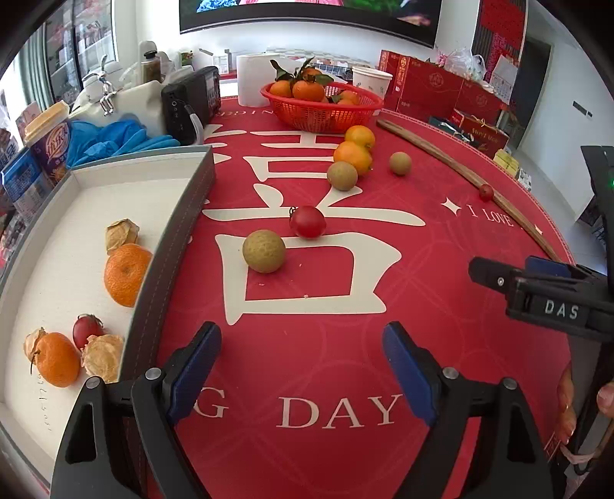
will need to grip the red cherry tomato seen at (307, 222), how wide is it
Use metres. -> Approx. 0.024 metres
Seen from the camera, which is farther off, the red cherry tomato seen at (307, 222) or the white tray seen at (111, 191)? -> The white tray
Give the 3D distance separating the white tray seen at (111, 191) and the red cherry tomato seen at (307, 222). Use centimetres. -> Approx. 21.9 centimetres
